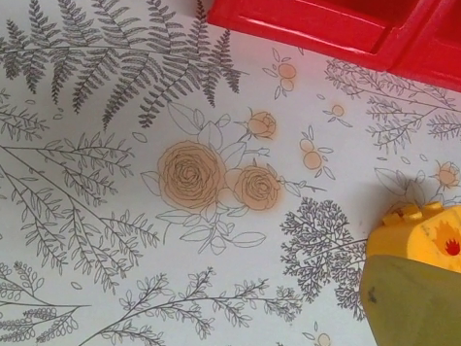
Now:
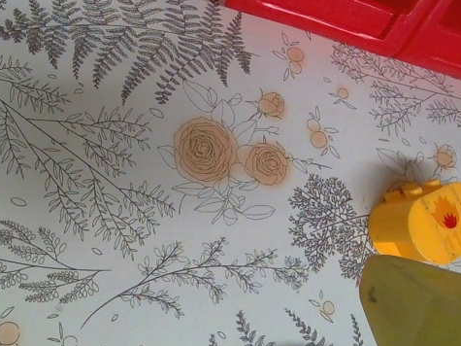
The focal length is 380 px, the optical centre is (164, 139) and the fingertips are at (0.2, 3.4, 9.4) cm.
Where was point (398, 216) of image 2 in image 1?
[397, 241]
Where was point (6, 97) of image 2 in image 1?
out of view
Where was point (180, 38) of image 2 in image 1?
[164, 58]
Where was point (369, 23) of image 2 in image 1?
[360, 38]
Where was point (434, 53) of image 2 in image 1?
[430, 67]
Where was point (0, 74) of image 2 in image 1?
out of view
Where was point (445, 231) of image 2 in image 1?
[448, 259]
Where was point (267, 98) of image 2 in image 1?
[257, 118]
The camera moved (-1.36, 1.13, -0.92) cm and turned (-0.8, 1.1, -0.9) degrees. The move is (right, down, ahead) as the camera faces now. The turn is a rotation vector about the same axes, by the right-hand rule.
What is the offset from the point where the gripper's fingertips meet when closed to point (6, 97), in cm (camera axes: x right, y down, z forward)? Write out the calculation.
Match in image 1: out of view, so can't triangulate
Estimated depth ≈ 20.5 cm
Right of the camera = (x - centre x) · depth / focal length = (6 - 164) · 20.5 / 380 = -8.5 cm
Down from the camera = (y - centre y) · depth / focal length = (97 - 139) · 20.5 / 380 = -2.3 cm
Offset = (right, down, depth) - fingertips = (-8.5, -2.3, 20.5) - (0.2, 3.4, 9.4) = (-8.7, -5.7, 11.1) cm
Would closing now pinch that exact spot? no
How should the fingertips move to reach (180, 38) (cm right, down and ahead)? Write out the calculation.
Match in image 1: (164, 58)
Lens distortion: small
Corrected for the turn = (164, 58) rotated by (0.8, -1.1, 0.9) degrees = (158, 52)
Disparity in x = 158 - 180 = -22 px
Pixels from centre = 158 - 164 = -6 px
Depth = (focal length · move right - pixels from centre · move ahead) / disparity = (380 · (-1.36) - (-6) · (-0.92)) / (-22) = (-516.8 - 5.52) / (-22) = -522.32 / (-22) = 23.7 cm
Right of the camera = (x - centre x) · depth / focal length = (180 - 164) · 23.7 / 380 = 1.0 cm
Down from the camera = (y - centre y) · depth / focal length = (38 - 139) · 23.7 / 380 = -6.3 cm
Offset = (right, down, depth) - fingertips = (1.0, -6.3, 23.7) - (0.2, 3.4, 9.4) = (0.8, -9.7, 14.3) cm
Would closing now pinch that exact spot? no
